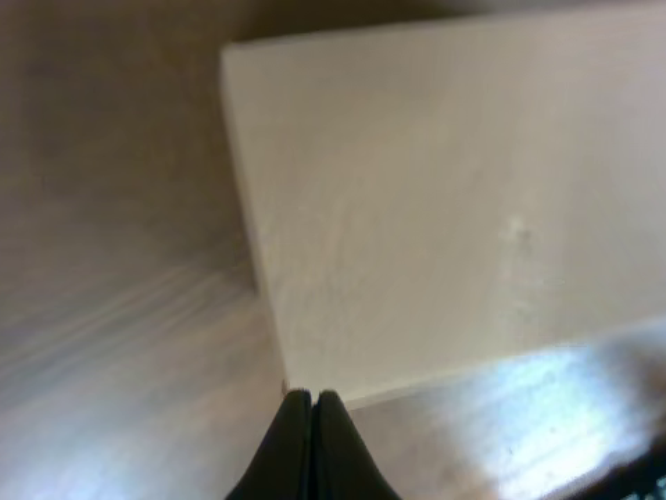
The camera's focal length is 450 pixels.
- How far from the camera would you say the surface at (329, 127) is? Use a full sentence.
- The surface at (329, 127) is at a depth of 0.17 metres.
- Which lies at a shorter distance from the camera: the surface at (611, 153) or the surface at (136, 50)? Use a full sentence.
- Of the surface at (611, 153) and the surface at (136, 50), the one in front from the camera's view is the surface at (611, 153).
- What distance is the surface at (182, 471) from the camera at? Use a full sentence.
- From the lens, the surface at (182, 471) is about 0.31 metres away.
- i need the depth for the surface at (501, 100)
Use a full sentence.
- The picture puts the surface at (501, 100) at a depth of 0.18 metres.
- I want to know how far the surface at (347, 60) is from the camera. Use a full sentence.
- Along the camera's viewing axis, the surface at (347, 60) is 0.17 metres out.
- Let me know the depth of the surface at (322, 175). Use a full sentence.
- From the viewpoint of this photo, the surface at (322, 175) is 0.17 metres away.
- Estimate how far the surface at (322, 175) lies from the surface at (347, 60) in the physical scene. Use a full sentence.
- Going straight from the surface at (347, 60) to the surface at (322, 175) covers 0.04 metres.
